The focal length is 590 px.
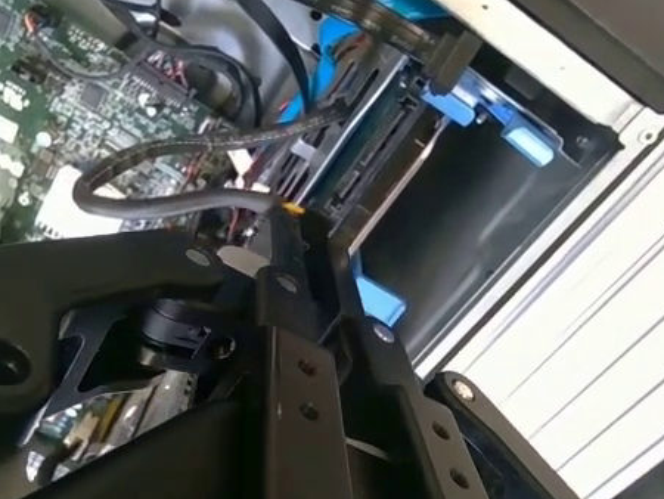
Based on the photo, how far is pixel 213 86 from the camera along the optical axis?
31.9cm

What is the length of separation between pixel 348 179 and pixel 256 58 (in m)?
0.15

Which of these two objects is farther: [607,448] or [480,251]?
[607,448]

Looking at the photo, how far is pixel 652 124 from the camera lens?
0.579 ft

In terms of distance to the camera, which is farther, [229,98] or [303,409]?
[229,98]

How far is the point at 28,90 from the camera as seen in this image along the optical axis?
312mm

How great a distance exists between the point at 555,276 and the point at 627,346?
7.5 centimetres

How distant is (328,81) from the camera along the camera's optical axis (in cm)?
22.4

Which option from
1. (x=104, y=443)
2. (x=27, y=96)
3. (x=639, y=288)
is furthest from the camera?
(x=639, y=288)

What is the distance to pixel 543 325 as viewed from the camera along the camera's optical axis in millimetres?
399

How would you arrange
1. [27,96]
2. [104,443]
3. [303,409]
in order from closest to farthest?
[303,409] < [27,96] < [104,443]

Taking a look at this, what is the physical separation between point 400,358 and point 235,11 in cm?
25.0

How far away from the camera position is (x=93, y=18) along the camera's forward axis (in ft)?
1.01

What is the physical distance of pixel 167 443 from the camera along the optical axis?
7.4 cm

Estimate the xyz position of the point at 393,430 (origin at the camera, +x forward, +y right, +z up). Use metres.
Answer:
(0.096, 0.010, -0.030)

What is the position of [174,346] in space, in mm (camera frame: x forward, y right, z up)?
(105, -29, -18)

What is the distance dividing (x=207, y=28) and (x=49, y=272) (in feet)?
0.85

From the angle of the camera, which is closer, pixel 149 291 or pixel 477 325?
pixel 149 291

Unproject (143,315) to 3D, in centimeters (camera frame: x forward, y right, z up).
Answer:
(9.9, -3.3, -1.1)

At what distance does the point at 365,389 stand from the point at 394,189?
0.334ft

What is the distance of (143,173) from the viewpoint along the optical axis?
0.33 meters

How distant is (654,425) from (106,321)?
0.45 meters

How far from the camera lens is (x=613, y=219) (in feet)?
1.21
